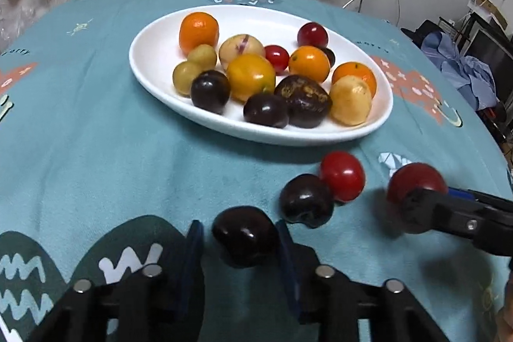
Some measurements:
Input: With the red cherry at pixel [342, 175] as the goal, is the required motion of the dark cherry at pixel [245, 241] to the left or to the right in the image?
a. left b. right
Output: b
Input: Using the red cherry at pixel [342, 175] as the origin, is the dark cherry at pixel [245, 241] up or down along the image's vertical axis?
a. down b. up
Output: a
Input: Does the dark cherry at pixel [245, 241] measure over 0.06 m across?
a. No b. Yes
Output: a
